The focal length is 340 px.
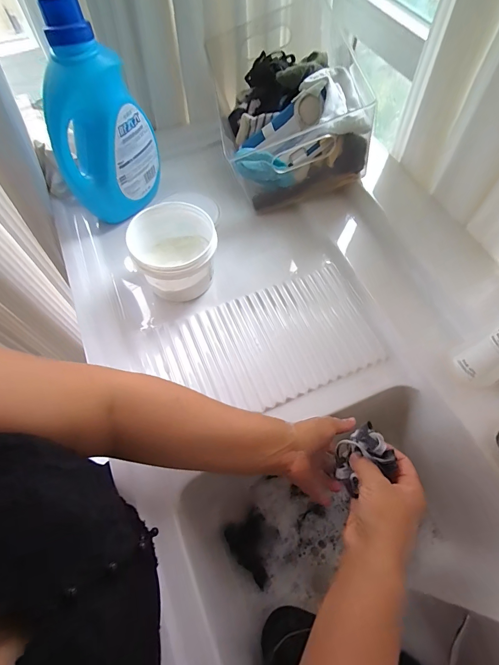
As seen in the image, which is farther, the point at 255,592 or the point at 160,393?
the point at 255,592

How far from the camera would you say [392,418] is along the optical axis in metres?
0.541

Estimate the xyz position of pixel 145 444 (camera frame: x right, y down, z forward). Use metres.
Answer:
(-0.107, 0.116, 0.353)

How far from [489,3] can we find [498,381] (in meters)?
0.458

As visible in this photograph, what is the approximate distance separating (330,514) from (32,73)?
3.664 ft

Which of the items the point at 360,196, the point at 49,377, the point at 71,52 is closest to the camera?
the point at 49,377

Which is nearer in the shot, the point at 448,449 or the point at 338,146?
the point at 448,449

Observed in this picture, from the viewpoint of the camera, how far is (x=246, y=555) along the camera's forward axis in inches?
20.75

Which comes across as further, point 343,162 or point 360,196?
point 360,196

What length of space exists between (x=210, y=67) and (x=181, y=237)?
0.472 metres

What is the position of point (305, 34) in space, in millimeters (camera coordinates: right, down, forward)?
(110, -586, 676)

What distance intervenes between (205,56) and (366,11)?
0.422m

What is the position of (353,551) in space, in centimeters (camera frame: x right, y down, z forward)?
(9.6, 20.2, 31.7)

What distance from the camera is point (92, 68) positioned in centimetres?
46.7

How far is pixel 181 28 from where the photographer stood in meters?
0.728

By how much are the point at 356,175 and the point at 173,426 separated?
524mm

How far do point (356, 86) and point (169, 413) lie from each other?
1.880 feet

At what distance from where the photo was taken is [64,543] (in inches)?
8.51

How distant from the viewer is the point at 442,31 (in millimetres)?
457

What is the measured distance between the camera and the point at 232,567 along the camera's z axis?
0.518m

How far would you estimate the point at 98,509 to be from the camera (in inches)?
9.69

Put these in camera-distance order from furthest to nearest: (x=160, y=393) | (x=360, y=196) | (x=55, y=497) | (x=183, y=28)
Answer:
(x=183, y=28)
(x=360, y=196)
(x=160, y=393)
(x=55, y=497)

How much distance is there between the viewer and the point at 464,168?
1.718ft
